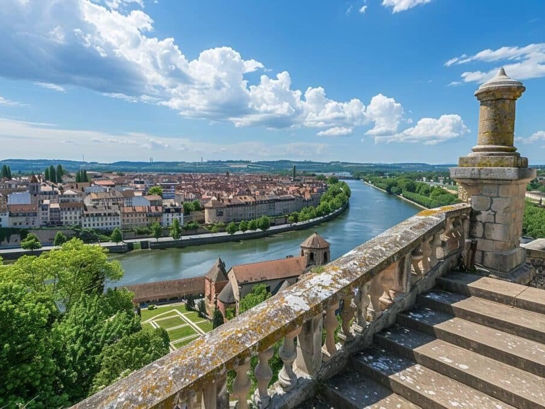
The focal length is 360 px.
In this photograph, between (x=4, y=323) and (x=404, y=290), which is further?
(x=4, y=323)

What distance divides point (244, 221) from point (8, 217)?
141 ft

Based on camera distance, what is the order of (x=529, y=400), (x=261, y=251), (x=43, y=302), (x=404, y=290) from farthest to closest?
(x=261, y=251) → (x=43, y=302) → (x=404, y=290) → (x=529, y=400)

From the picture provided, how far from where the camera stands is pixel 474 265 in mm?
5130

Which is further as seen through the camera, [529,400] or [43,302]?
[43,302]

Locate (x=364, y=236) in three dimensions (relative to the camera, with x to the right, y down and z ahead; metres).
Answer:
(14.90, 5.30, 59.98)

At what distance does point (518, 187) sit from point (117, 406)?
5600mm

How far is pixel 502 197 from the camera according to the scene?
5208 mm

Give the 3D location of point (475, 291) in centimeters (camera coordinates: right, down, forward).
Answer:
(232, 99, 423)

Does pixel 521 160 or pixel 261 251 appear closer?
pixel 521 160

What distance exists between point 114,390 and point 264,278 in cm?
3182

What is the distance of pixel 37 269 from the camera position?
691 inches

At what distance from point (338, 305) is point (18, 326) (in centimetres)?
994

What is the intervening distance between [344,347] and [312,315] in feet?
2.27

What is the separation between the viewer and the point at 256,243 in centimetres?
6372

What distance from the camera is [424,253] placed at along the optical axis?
4.38 m

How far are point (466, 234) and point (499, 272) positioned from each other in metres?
0.64

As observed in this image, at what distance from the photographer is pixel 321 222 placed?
80.2 metres

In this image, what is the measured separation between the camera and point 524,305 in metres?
3.86

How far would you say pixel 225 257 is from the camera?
52.9m

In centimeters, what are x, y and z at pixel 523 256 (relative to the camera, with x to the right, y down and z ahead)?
(376, 78, 559)

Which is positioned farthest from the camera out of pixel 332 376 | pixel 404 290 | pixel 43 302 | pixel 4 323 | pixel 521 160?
pixel 43 302

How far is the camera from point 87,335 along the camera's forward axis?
12393mm
